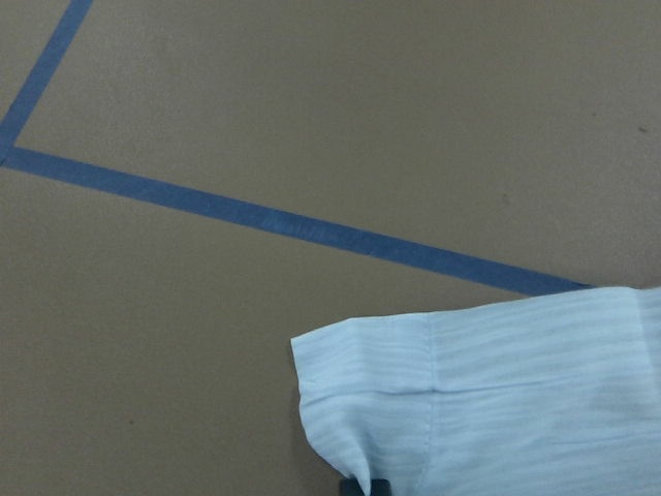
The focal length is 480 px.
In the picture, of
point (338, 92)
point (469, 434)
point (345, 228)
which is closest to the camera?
point (469, 434)

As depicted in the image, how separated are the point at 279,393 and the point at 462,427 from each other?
62 mm

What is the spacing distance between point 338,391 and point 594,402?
8.5cm

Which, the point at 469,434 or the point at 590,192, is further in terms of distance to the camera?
the point at 590,192

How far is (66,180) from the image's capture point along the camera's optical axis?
7.58 inches

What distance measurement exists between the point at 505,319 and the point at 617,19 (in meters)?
0.161

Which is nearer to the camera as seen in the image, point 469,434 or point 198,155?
point 469,434

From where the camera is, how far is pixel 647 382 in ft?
0.525

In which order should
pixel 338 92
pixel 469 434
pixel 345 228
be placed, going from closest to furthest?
pixel 469 434, pixel 345 228, pixel 338 92

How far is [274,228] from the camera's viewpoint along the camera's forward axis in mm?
186

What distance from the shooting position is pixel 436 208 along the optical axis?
0.622 feet

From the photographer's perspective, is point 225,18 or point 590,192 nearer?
point 590,192

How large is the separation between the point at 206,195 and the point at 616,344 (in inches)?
6.28

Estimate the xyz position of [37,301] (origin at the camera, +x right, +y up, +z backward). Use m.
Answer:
(-0.108, -0.018, -0.176)

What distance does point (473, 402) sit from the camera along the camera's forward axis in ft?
0.524

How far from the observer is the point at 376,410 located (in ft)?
0.522

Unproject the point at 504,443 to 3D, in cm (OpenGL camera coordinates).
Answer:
(5.7, -6.3, -15.6)

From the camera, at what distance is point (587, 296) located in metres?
0.173

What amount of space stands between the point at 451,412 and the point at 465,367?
1.6cm

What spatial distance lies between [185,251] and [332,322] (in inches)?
2.44

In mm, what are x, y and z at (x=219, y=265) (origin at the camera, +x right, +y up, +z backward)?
(-42, -5, -181)

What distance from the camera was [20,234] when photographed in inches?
7.28

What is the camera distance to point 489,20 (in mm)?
223
